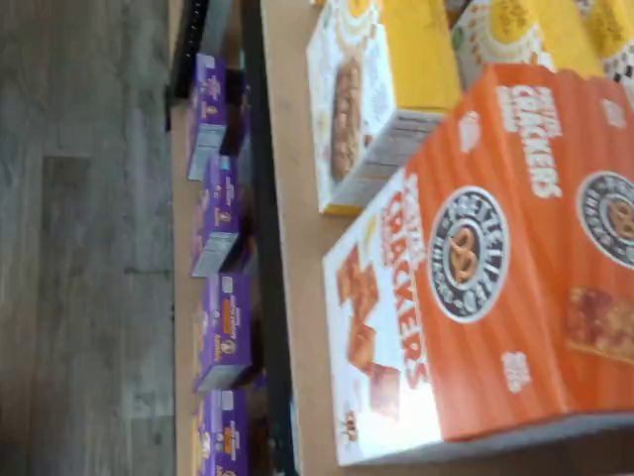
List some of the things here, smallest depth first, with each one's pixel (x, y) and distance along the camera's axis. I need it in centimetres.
1. orange cracker box: [482, 301], 23.2 cm
2. yellow and white box: [382, 73], 34.3 cm
3. purple box: [222, 420], 79.8 cm
4. purple box: [222, 318], 85.2 cm
5. purple box: [216, 226], 90.8 cm
6. purple box: [207, 124], 97.1 cm

